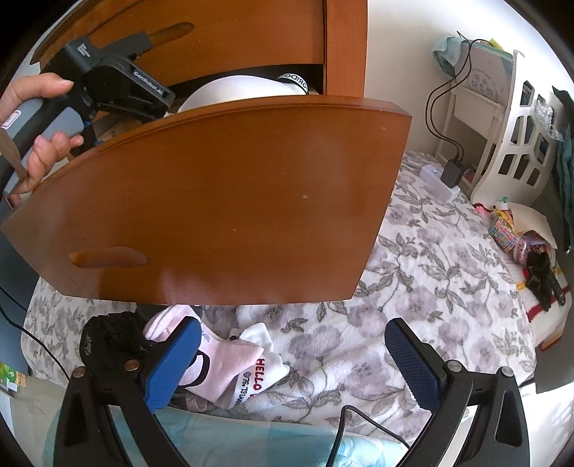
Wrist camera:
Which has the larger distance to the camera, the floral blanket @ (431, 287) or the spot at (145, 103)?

floral blanket @ (431, 287)

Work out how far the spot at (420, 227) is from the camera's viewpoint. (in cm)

37.4

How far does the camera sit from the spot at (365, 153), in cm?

7.4

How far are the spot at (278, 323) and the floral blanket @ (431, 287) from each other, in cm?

24.3

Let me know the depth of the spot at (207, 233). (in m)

0.106

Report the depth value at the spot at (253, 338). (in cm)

25.6

